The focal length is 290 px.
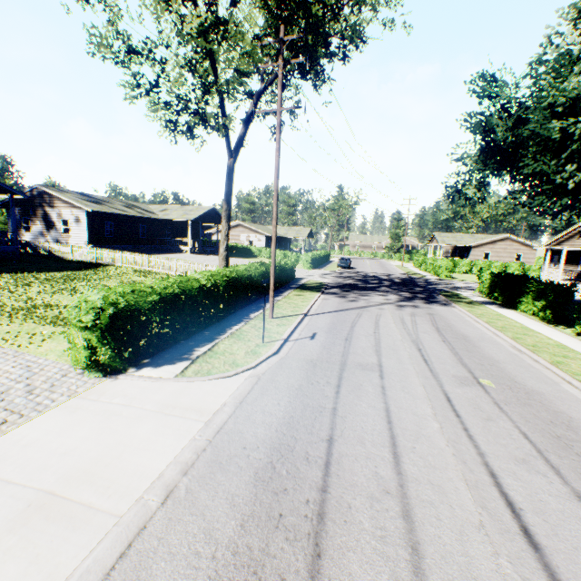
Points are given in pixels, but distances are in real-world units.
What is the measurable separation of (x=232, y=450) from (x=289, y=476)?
1111mm

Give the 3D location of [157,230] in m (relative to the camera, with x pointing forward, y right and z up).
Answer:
(38.28, -17.53, 7.96)

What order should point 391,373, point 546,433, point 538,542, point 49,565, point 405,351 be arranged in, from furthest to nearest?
point 405,351 → point 391,373 → point 546,433 → point 538,542 → point 49,565

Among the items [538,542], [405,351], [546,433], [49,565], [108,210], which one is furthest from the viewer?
[108,210]

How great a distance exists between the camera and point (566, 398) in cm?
769

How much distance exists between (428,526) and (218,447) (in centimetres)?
342

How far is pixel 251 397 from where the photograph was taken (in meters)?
6.89

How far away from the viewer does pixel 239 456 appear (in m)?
4.99

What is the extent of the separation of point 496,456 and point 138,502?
603 centimetres

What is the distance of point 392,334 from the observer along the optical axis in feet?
40.6

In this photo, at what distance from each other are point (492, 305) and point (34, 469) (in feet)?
76.3

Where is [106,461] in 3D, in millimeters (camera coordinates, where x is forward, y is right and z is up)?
(4699, -2974, -2768)

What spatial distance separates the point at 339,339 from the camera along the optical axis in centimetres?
1148

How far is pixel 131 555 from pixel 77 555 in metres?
0.60

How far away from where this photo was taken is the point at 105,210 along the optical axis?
1156 inches

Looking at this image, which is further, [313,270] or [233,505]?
[313,270]

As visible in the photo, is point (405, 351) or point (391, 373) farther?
point (405, 351)

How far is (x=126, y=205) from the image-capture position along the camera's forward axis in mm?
36062

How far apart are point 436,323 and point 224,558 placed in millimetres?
13832

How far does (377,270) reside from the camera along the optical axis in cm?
4234

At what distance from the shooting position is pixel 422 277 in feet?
117

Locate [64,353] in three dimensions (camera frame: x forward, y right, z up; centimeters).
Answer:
(845, -659, -184)

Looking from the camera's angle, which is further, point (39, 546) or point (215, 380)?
point (215, 380)
